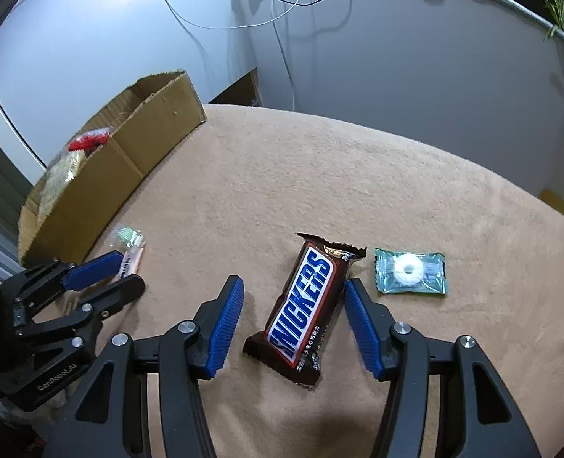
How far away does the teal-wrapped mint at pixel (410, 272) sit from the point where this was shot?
11.3 cm
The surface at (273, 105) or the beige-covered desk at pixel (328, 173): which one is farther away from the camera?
the surface at (273, 105)
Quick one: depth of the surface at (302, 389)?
9.9 cm
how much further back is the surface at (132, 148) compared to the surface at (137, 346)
10.8 cm
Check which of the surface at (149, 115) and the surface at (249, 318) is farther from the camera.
the surface at (149, 115)
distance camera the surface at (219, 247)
15.1 cm
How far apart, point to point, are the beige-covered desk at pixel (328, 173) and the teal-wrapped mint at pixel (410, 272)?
8.9 cm
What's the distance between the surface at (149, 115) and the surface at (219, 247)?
14.2 cm
